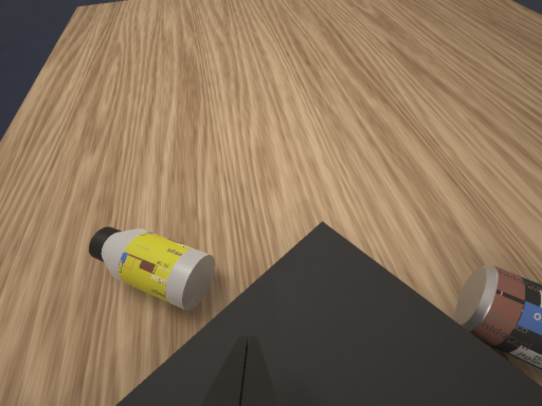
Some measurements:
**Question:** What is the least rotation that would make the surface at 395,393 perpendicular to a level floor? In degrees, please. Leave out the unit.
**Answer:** 90

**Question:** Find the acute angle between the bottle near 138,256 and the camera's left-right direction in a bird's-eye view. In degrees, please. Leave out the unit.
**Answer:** 23

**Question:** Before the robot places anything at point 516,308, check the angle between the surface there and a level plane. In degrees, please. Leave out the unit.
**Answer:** 23

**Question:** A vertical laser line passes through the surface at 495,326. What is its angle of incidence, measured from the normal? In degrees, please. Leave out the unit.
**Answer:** 58

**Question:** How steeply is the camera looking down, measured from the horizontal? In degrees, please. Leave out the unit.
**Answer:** 52

